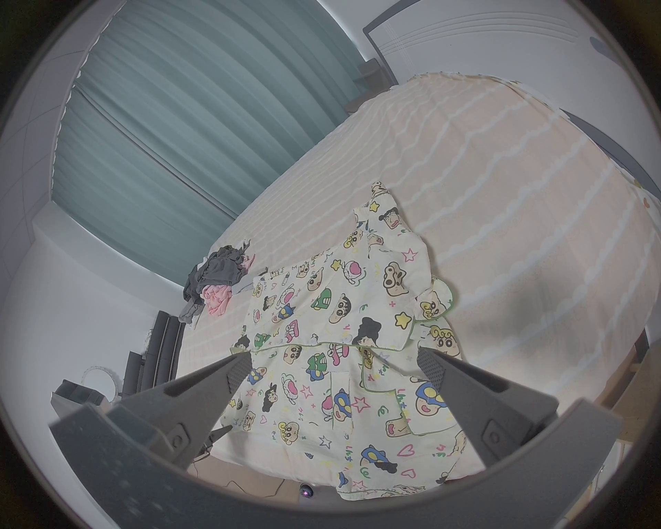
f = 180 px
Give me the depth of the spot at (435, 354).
I'd say 7.4 cm.
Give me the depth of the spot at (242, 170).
I'd say 131.0 cm.
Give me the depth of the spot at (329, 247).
I'd say 43.1 cm.
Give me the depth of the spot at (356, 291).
I'd say 29.3 cm.
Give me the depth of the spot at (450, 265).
I'd say 24.0 cm.
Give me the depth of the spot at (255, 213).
I'd say 105.9 cm.
